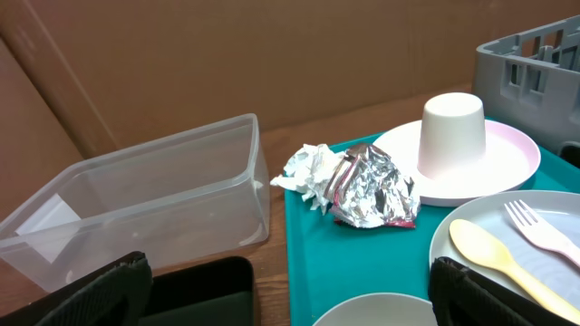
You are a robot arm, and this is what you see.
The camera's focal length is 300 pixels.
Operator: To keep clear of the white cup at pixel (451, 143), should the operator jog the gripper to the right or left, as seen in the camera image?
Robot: left
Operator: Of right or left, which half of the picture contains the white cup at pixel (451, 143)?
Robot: right
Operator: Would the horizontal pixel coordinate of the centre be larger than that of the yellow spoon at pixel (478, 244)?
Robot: no
